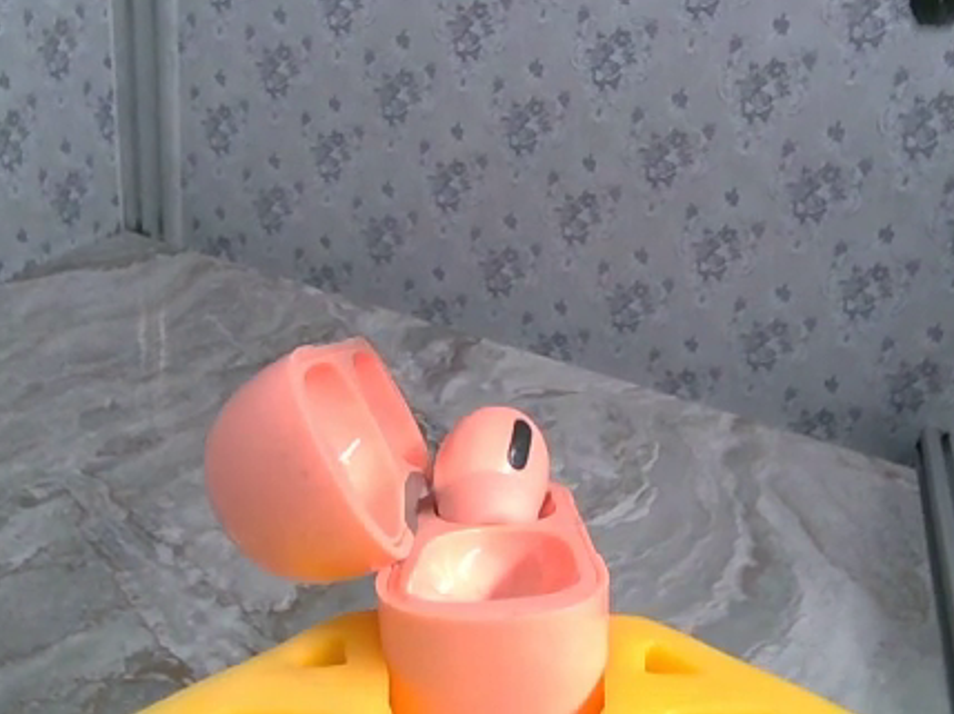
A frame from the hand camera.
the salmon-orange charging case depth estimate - 8.0 cm.
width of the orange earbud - 1.2 cm.
